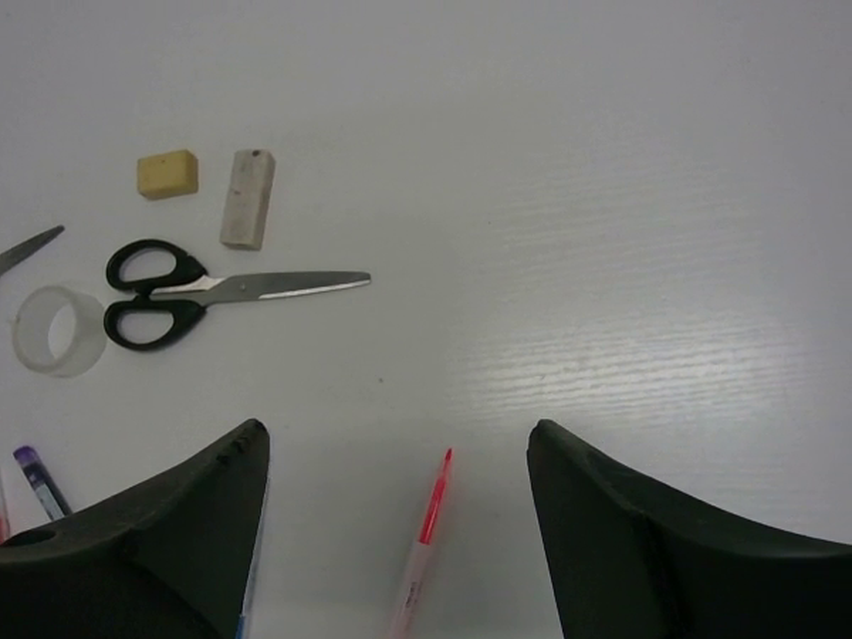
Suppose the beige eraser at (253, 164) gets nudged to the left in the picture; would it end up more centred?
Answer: no
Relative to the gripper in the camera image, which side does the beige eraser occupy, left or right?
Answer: left
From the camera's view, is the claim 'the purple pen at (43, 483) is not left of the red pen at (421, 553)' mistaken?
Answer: yes
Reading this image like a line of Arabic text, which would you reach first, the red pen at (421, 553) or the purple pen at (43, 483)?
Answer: the red pen
